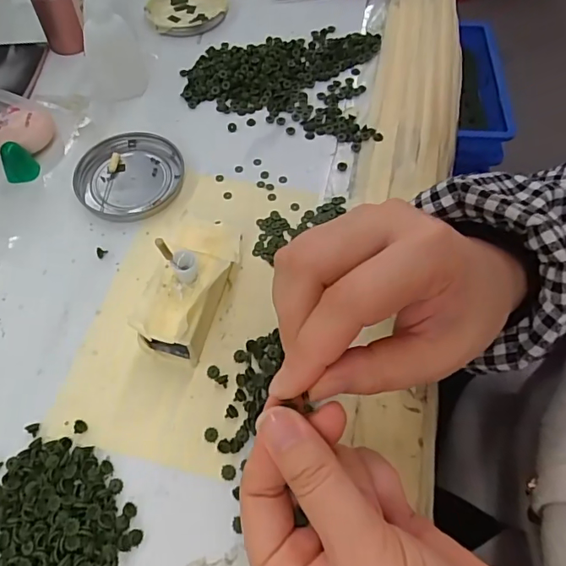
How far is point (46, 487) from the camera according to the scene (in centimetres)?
23.2

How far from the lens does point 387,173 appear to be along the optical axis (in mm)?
349

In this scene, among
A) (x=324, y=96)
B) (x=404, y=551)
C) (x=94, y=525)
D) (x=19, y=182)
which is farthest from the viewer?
(x=324, y=96)

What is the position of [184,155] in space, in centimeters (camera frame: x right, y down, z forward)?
(-7.5, -9.7, 35.1)

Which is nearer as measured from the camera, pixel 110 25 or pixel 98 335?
pixel 98 335

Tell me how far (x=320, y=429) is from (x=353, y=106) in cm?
27.8

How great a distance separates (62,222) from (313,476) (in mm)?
247

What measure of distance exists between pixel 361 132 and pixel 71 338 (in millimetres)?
252

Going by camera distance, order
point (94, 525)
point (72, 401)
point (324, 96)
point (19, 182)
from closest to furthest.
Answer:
point (94, 525) → point (72, 401) → point (19, 182) → point (324, 96)

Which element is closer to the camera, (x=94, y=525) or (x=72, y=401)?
(x=94, y=525)

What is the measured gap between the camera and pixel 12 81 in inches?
15.13

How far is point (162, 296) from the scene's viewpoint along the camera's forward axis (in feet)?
0.861

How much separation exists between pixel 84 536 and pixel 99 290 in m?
0.137

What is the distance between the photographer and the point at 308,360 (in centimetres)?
18.4

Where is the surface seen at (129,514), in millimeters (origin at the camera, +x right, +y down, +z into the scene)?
(-75, 111, 236)

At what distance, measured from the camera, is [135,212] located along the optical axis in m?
0.326

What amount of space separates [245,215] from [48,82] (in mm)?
210

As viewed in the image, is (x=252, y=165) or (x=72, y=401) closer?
(x=72, y=401)

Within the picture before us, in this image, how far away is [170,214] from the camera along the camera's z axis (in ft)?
1.066

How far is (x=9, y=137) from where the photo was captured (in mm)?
338

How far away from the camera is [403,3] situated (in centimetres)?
44.6

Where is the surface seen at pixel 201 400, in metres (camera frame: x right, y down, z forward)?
(-0.046, 0.064, 0.268)

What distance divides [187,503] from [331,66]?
0.346 metres
